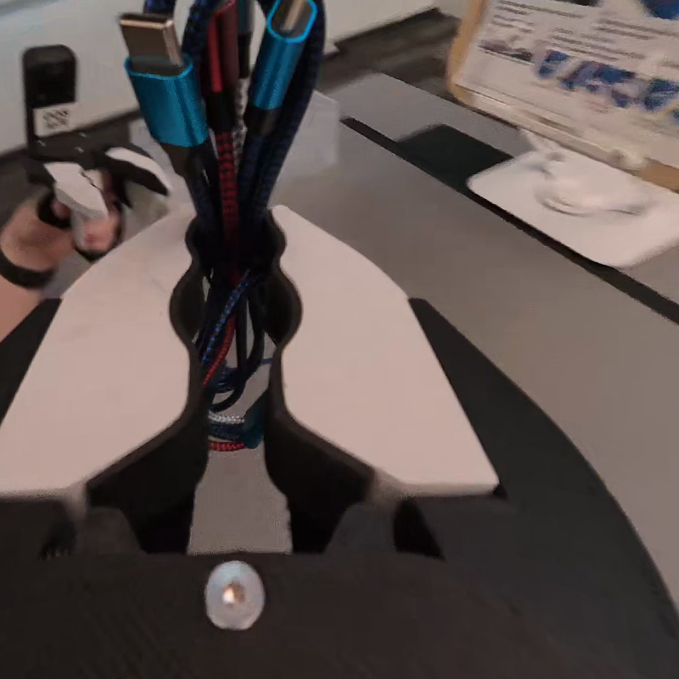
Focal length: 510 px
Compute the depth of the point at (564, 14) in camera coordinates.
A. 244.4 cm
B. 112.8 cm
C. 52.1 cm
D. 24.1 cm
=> C
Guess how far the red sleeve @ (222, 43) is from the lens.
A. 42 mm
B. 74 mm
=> B
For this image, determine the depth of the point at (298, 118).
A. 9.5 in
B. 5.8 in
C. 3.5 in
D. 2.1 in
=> C
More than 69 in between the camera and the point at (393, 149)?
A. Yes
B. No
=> B
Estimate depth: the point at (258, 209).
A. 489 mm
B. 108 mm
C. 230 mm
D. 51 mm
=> B
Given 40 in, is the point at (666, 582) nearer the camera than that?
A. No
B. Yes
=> B
